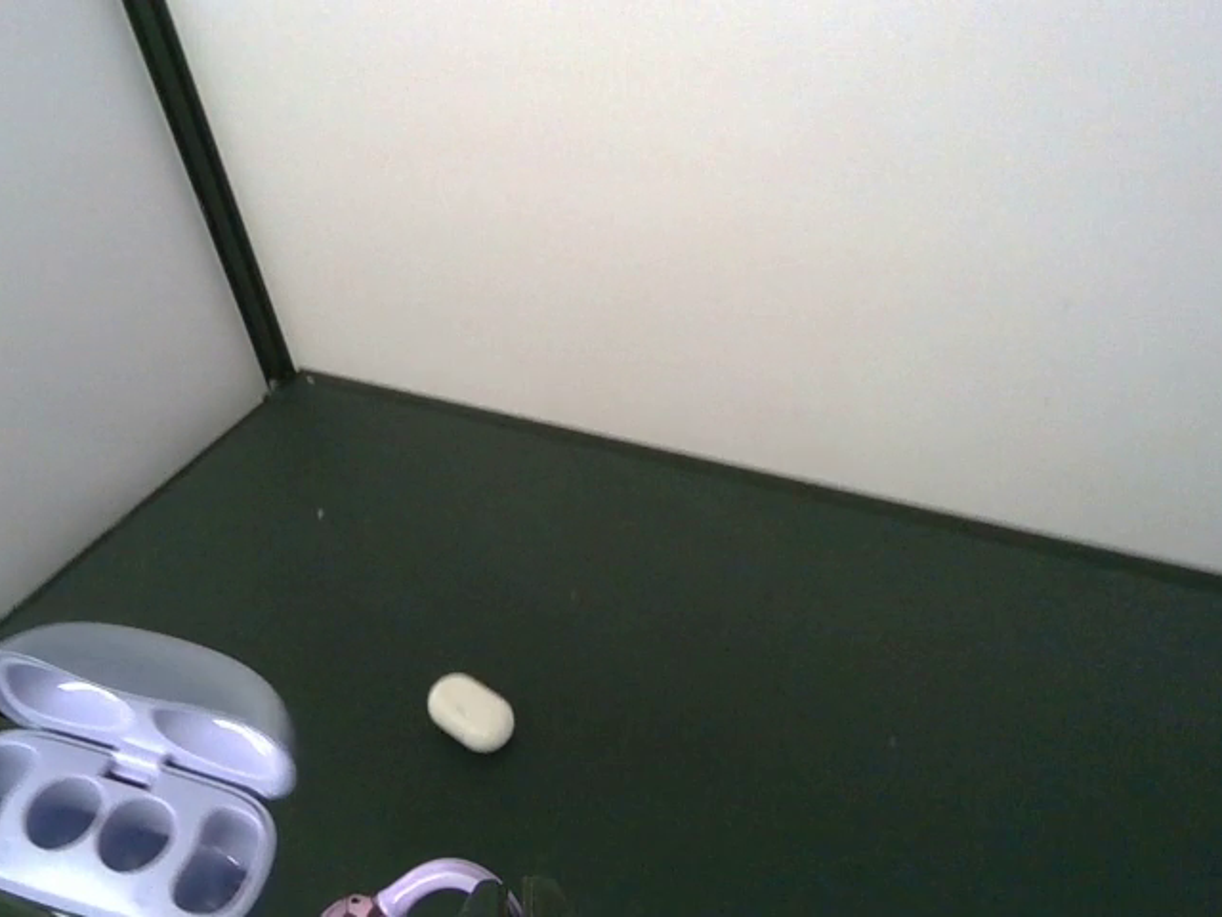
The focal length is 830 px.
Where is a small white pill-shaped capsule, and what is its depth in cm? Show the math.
Location: (472, 711)
Opposite edges: (432, 685), (508, 739)
Apparent span = sqrt((508 - 432)^2 + (739 - 685)^2) = 93 px
Actual span ≈ 6.5 cm
Depth = focal length * actual span / apparent span = 830 * 6.5 / 93 = 58.0 cm
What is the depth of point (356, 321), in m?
0.931
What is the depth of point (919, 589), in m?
0.621
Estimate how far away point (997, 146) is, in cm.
51.7
